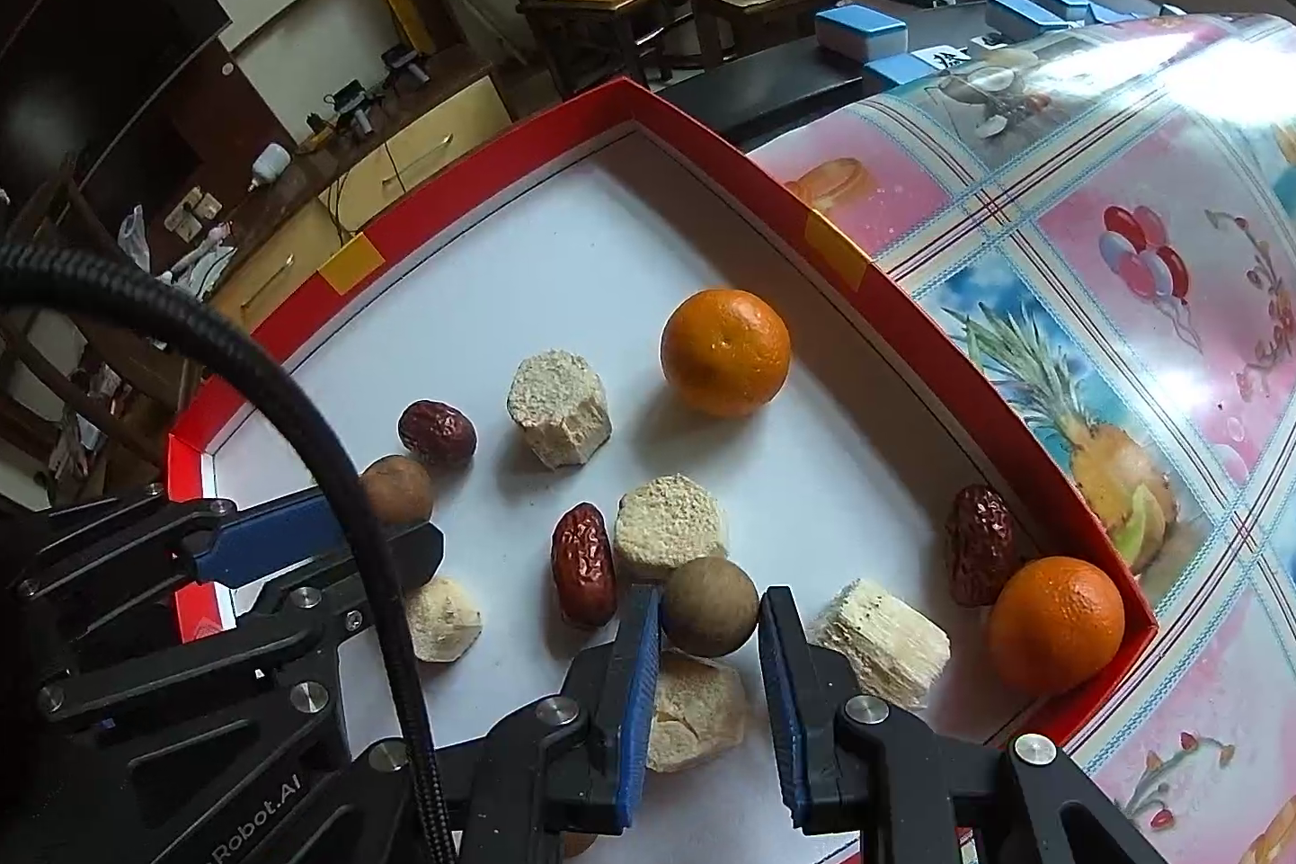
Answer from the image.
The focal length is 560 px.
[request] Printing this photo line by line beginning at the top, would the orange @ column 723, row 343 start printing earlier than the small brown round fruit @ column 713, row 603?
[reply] yes
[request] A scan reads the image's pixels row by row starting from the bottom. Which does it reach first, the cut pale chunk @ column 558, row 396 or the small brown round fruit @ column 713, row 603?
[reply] the small brown round fruit
